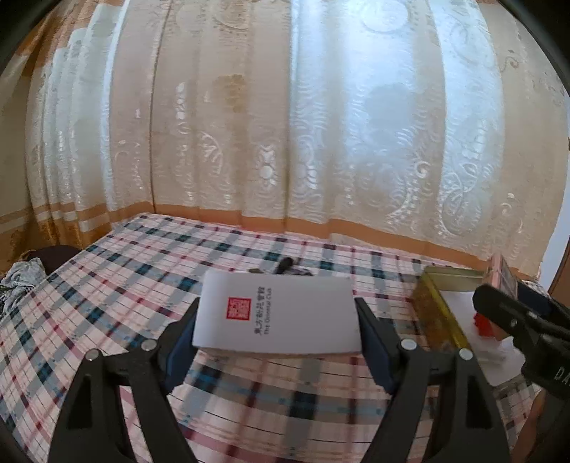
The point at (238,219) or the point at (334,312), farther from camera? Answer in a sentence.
Between the point at (238,219) and the point at (334,312), the more distant from the lens is the point at (238,219).
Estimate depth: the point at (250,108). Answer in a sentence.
In this image, the depth of the point at (250,108) is roughly 30.2 cm.
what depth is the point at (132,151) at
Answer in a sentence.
The depth of the point at (132,151) is 37.5 cm.
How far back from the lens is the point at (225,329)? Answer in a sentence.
The camera depth at the point at (225,329) is 8.9 cm.
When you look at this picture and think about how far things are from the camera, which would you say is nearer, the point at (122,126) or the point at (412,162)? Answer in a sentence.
Between the point at (122,126) and the point at (412,162), the one that comes first in depth is the point at (412,162).
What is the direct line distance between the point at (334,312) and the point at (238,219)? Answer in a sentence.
The Euclidean distance from the point at (334,312) to the point at (238,219) measures 35.0 cm.
